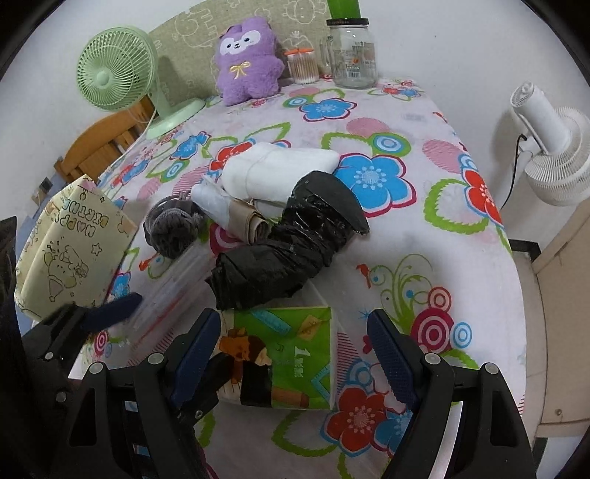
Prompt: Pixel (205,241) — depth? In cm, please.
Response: Roughly 18.6cm from the viewpoint.

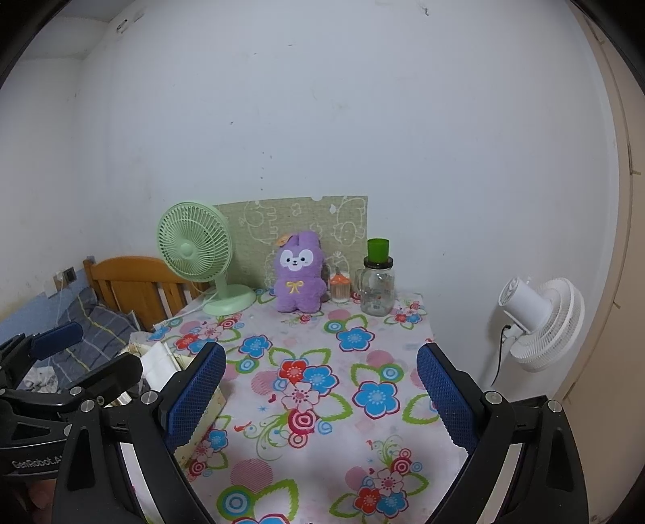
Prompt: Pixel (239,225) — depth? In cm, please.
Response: Roughly 74.8cm from the viewpoint.

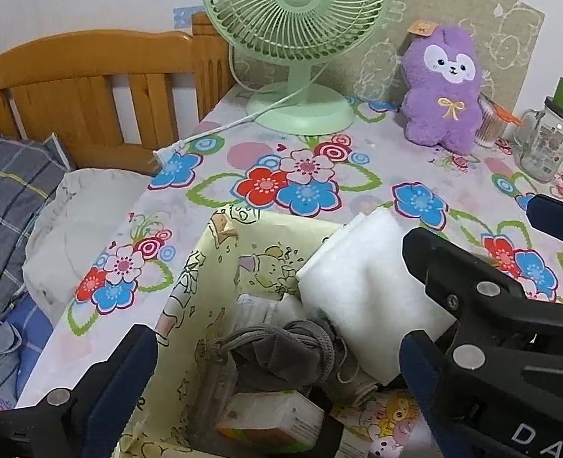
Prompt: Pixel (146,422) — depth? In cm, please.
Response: Roughly 12.4cm from the viewpoint.

